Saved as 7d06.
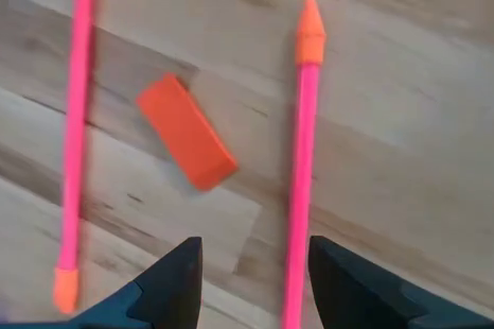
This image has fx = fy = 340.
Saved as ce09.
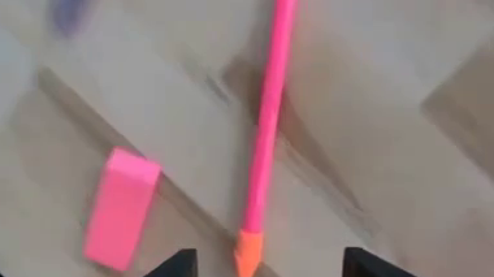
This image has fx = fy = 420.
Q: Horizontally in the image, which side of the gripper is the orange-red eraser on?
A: left
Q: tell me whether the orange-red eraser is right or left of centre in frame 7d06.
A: left
